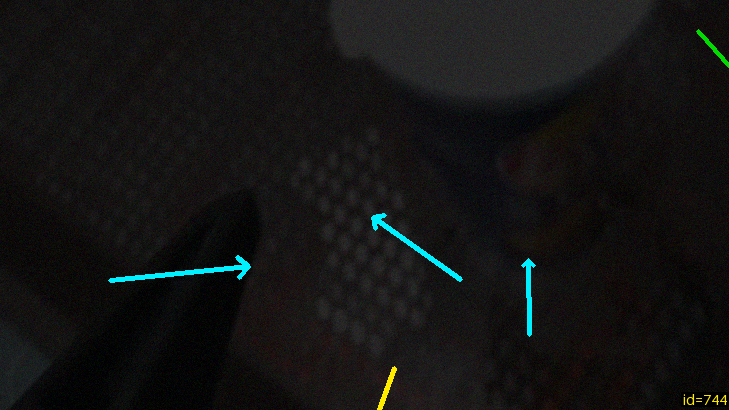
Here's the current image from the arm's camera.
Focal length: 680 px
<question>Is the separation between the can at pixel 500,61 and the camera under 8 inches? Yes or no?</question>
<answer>yes</answer>
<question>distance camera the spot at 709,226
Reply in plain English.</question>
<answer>Depth: 12.3 inches.</answer>
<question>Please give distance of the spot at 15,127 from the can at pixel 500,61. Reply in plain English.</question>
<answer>Just about 14.6 inches.</answer>
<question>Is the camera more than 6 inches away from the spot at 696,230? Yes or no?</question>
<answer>yes</answer>
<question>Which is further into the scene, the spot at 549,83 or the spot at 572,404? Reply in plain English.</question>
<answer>The spot at 572,404.</answer>
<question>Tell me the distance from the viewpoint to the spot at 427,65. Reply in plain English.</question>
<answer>About 5.8 inches from the camera.</answer>
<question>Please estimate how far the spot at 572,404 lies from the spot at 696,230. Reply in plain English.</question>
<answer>Just about 4.1 inches.</answer>
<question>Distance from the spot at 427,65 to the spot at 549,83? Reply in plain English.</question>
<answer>Roughly 1.0 inches in a straight line.</answer>
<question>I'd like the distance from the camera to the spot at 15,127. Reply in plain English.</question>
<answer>Roughly 17.1 inches from the viewpoint.</answer>
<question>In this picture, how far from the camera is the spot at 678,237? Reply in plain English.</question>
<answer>Somewhere near 12.4 inches.</answer>
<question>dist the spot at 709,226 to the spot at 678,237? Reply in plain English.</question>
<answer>My estimate is 0.6 inches.</answer>
